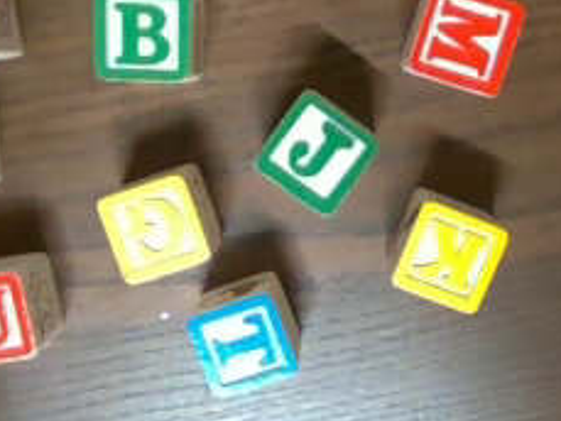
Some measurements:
The camera's distance to the spot at 172,277 comes out to 29.6 cm.
The depth of the spot at 37,167 is 29.2 cm.
The Euclidean distance from the spot at 165,37 to the spot at 37,167 measures 7.6 cm.
The distance from the camera to the spot at 165,37 is 25.1 cm.
